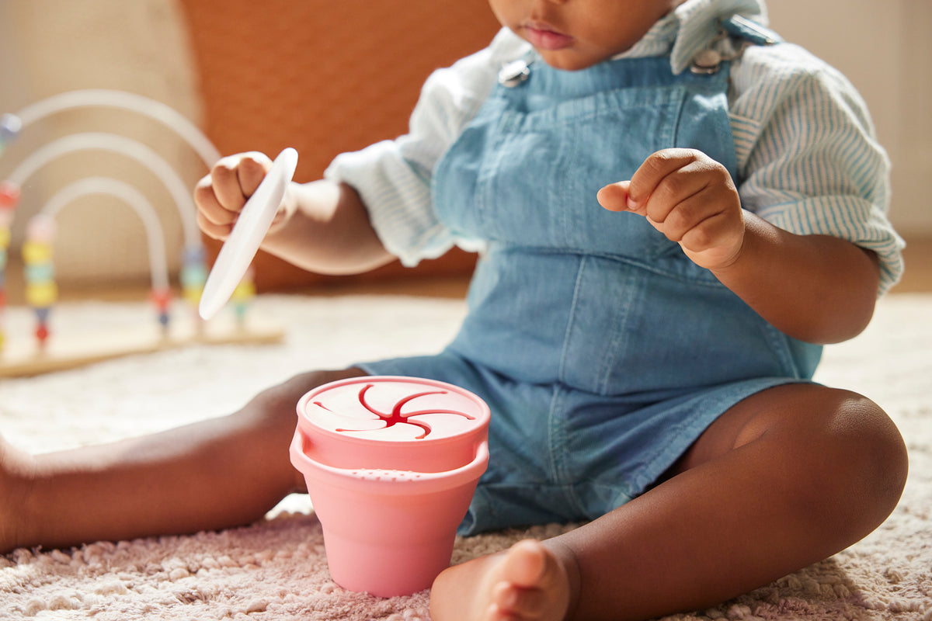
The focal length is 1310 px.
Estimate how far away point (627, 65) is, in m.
0.723
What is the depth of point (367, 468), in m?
0.585
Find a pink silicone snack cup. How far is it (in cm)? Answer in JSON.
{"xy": [390, 475], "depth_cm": 57.3}
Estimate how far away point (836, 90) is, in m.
0.693
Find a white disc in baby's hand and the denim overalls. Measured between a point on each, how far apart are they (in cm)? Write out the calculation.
White disc in baby's hand: pixel (248, 234), depth: about 63.8 cm
Denim overalls: pixel (592, 292), depth: about 70.7 cm
Difference across the image: about 17.6 cm
Depth difference = 70.7 - 63.8 = 6.9 cm
Straight-line distance = sqrt(difference across the image^2 + depth difference^2) = sqrt(17.6^2 + 6.9^2) = 18.9 cm
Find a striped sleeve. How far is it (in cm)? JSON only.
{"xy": [812, 154], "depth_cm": 68.0}
